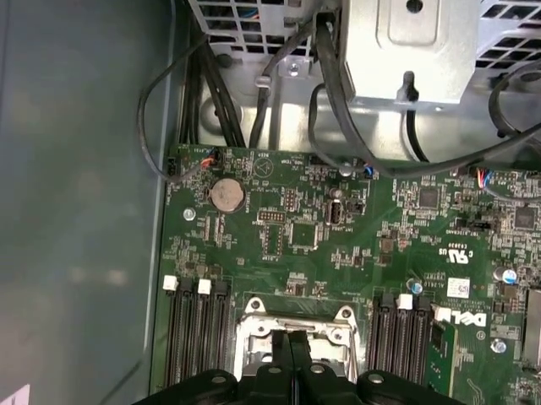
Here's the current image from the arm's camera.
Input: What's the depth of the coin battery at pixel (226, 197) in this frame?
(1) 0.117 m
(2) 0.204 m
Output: (2)
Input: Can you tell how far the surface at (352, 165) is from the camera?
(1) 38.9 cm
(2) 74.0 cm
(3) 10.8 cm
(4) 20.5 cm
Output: (4)
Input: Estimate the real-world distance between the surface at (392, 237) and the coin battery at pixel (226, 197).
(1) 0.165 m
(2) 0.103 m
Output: (2)
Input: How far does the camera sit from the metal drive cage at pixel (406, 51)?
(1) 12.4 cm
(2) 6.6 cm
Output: (1)
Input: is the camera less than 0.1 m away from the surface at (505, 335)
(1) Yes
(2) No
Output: (2)
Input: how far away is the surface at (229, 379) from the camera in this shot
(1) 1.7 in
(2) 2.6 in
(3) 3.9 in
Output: (3)
